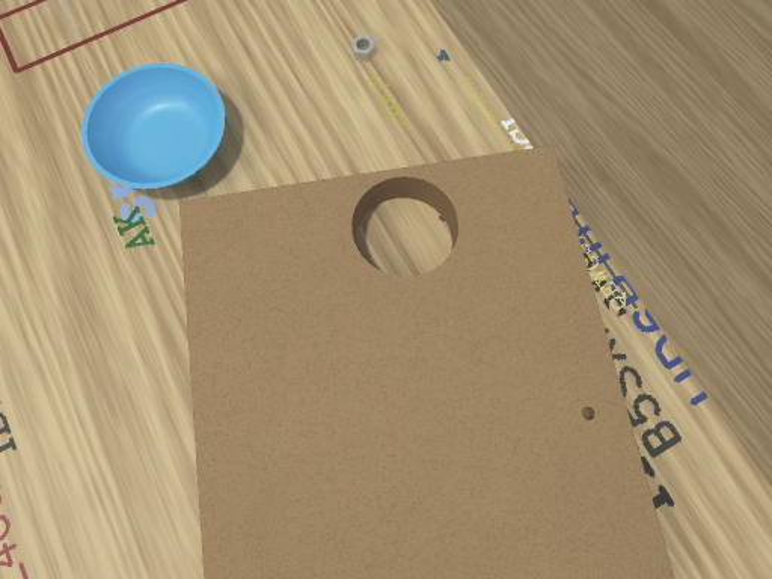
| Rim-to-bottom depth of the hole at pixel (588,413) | 6 millimeters |
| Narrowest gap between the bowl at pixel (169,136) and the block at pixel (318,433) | 13 millimeters |
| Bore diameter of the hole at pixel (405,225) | 54 millimeters |
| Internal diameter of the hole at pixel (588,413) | 6 millimeters |
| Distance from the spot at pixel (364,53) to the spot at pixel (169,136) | 125 millimeters |
